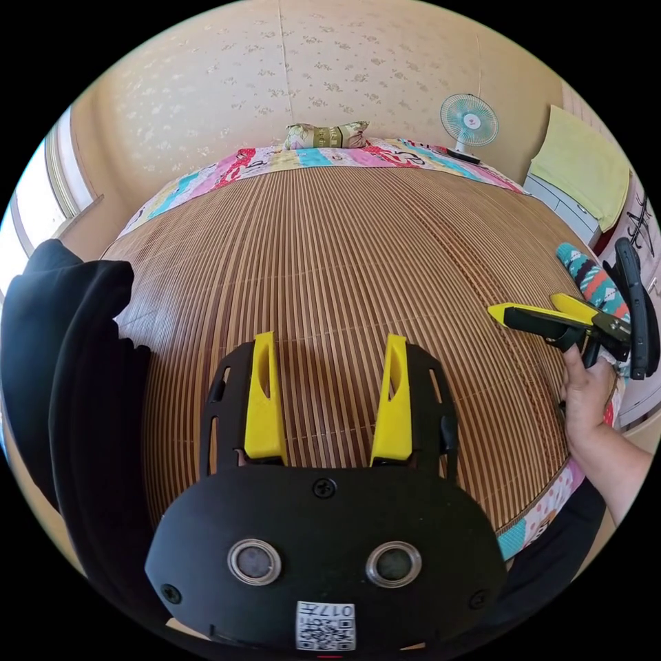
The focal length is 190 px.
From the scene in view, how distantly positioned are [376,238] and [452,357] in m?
0.182

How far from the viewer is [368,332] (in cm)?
17.0

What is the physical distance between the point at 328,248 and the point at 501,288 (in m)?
0.246

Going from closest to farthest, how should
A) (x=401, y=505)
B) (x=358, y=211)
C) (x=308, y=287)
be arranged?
(x=401, y=505) < (x=308, y=287) < (x=358, y=211)

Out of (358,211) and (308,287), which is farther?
(358,211)

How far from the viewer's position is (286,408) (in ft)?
0.455

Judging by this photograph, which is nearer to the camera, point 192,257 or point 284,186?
point 192,257

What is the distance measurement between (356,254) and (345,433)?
0.196 metres

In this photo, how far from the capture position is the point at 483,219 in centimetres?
31.1

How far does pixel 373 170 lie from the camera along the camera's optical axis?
43.8 centimetres

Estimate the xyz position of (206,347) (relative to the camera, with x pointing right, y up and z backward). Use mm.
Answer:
(-125, -10, -166)

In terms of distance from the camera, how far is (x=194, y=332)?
0.573 feet

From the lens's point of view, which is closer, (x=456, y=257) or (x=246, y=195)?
(x=456, y=257)

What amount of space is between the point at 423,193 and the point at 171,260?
53.8 centimetres

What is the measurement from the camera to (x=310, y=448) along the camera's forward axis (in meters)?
0.125

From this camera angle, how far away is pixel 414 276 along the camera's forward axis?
0.679ft

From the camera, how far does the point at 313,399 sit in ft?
0.470

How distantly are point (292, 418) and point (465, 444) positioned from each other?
5.48 inches

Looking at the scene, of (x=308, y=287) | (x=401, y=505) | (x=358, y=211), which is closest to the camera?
(x=401, y=505)

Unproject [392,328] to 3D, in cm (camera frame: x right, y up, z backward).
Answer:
(5.4, 0.8, -17.2)

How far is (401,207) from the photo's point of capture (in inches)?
12.02

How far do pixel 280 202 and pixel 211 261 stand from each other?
0.194 metres

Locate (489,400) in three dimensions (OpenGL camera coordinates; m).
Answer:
(0.140, -0.057, -0.136)
